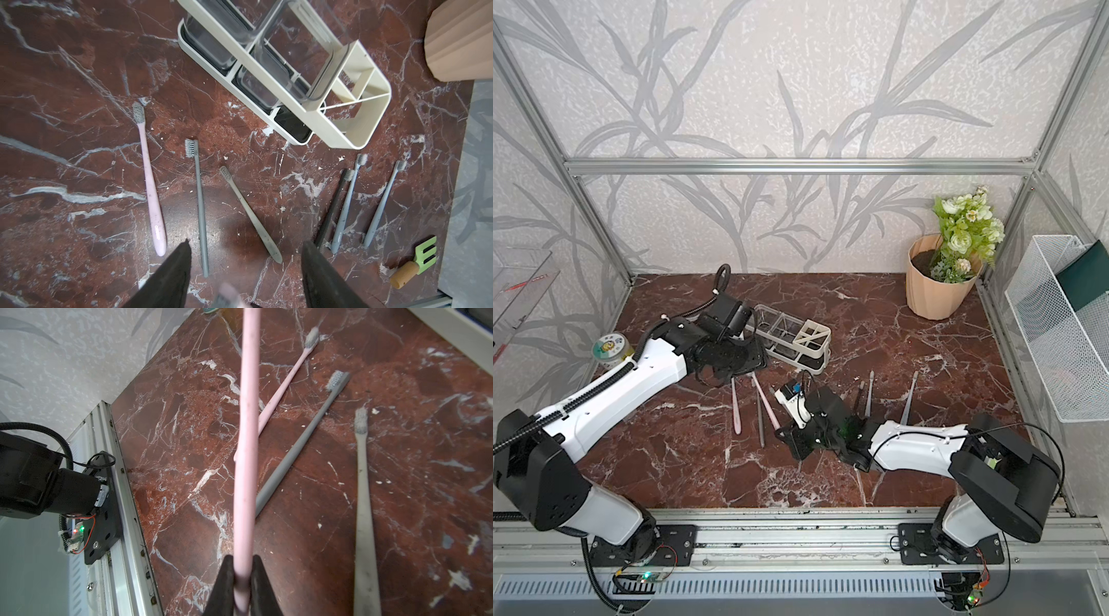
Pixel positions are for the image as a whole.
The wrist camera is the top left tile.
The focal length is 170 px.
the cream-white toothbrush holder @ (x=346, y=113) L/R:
Right.
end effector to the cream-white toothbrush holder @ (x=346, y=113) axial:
25.3 cm.
